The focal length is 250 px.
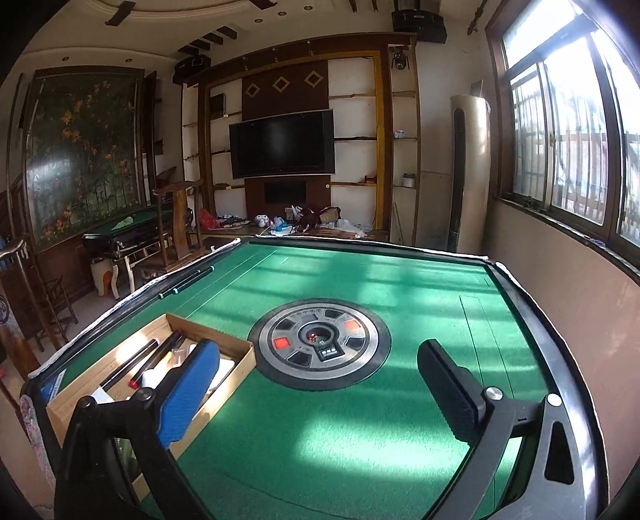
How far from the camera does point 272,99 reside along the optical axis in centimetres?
226.9

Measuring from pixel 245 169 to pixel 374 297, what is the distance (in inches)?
103.22

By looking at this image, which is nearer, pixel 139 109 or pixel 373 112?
pixel 373 112

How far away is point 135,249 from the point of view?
148.7 centimetres

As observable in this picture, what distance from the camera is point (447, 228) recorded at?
83.14 inches

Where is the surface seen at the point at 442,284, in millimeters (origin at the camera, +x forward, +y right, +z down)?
(542, 299, 35)

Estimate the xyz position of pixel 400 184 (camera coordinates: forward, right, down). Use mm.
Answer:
(2198, 792, -825)

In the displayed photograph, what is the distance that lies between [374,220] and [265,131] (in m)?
1.541

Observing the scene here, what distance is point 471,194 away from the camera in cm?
171.1

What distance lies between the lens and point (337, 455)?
20.4 centimetres

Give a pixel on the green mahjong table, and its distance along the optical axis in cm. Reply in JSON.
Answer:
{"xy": [400, 288], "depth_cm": 53.5}

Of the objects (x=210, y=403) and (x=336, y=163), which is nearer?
(x=210, y=403)

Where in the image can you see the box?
(240, 358)

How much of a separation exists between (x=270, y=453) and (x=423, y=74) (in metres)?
2.716

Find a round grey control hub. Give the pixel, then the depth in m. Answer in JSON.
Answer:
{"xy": [322, 344], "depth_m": 0.376}

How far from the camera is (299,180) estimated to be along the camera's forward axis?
257.6cm

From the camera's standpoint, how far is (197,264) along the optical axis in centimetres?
67.8

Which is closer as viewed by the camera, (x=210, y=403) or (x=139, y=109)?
(x=210, y=403)

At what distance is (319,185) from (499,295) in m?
2.323

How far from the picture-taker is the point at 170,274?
0.611 metres
